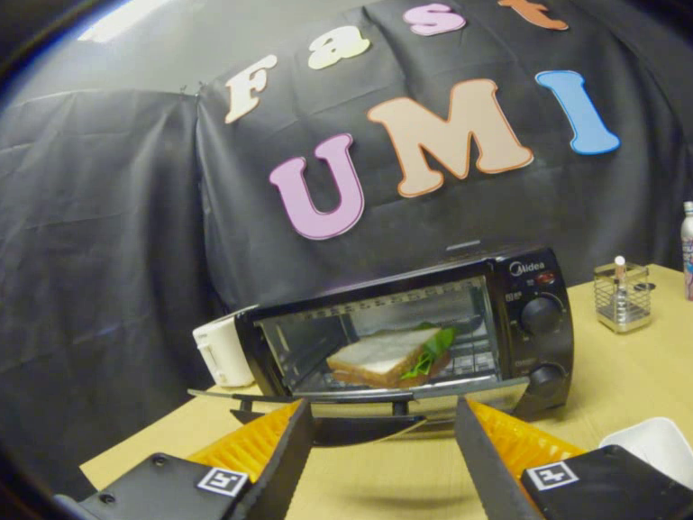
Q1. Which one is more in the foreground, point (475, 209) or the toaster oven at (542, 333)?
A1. the toaster oven at (542, 333)

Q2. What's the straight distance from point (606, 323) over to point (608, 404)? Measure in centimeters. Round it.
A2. About 21 centimeters apart.

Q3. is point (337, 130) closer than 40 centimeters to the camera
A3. no

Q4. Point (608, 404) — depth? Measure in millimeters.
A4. I'd estimate 173 millimeters.

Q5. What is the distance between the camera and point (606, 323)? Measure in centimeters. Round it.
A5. It's about 32 centimeters away.

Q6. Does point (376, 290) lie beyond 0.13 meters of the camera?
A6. yes

